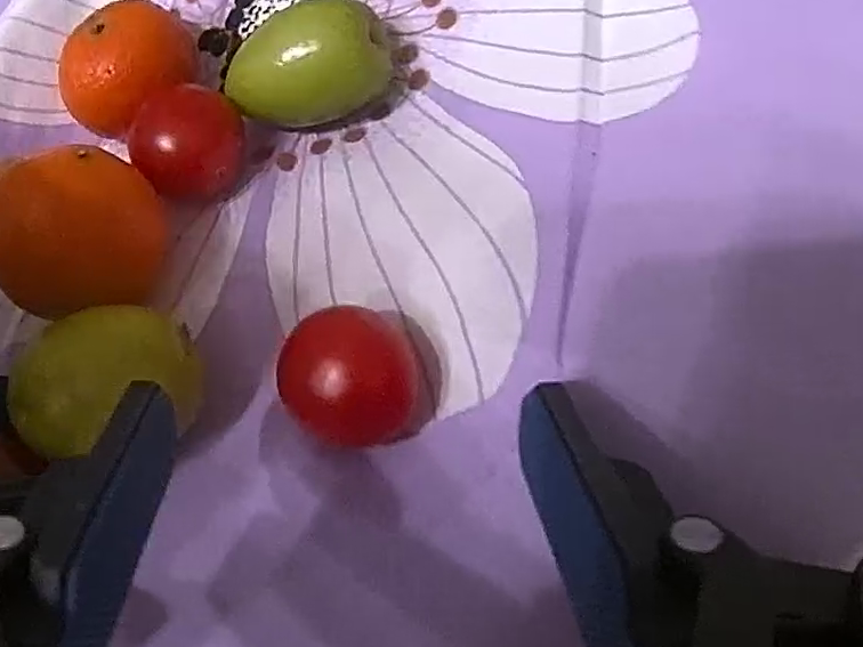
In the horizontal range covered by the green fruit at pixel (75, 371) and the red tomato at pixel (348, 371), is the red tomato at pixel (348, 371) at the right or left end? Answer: Right
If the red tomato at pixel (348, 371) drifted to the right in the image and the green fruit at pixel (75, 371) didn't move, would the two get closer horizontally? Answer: No
